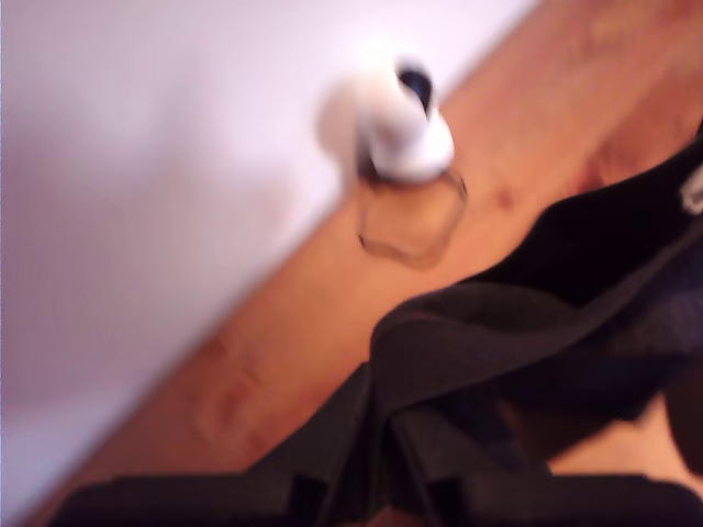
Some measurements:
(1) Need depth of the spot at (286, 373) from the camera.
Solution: About 18.3 inches.
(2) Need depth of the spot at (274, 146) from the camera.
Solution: About 18.6 inches.
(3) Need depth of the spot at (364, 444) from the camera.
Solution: About 4.2 inches.
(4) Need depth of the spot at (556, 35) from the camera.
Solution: About 22.3 inches.
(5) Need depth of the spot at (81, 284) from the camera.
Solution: About 16.3 inches.
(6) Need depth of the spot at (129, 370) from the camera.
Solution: About 19.2 inches.
